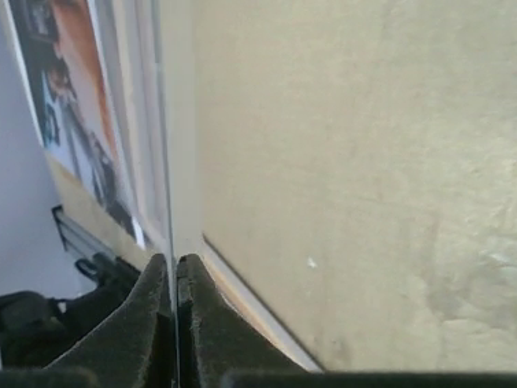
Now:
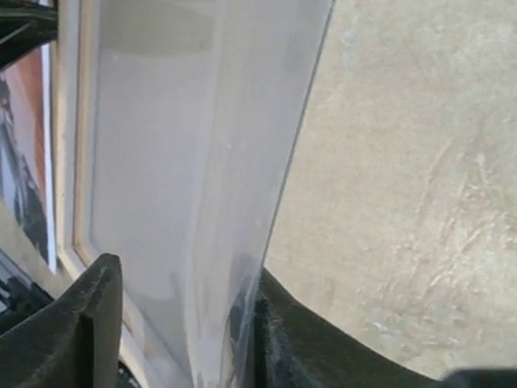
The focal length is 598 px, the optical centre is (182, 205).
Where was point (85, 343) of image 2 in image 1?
on the gripper
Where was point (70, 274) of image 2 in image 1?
[150, 245]
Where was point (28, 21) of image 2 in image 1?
moved
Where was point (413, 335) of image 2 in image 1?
out of view
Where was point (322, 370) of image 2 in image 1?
on the gripper
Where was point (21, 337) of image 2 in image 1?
on the gripper
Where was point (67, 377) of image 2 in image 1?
on the gripper
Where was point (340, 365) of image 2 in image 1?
on the gripper
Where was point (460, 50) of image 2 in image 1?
out of view
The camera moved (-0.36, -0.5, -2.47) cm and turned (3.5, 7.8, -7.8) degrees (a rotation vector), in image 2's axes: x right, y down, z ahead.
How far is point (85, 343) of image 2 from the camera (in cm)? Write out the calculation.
Match in image 1: it moves with the camera, so can't triangulate
Estimated depth ≈ 10.2 cm
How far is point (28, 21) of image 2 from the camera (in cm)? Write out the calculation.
Match in image 1: it moved, so can't triangulate
Estimated depth ≈ 36.6 cm
